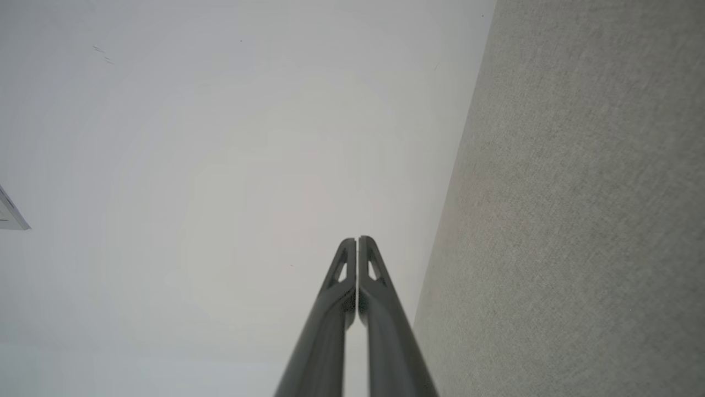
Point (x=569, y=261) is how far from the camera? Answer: 167 mm
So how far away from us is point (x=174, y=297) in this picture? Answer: 711 mm
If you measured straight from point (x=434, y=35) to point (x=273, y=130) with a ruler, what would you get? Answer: 337 mm
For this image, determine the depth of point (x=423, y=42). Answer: 479 mm
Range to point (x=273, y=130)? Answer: 521 mm
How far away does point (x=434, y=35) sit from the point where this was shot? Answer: 473 mm
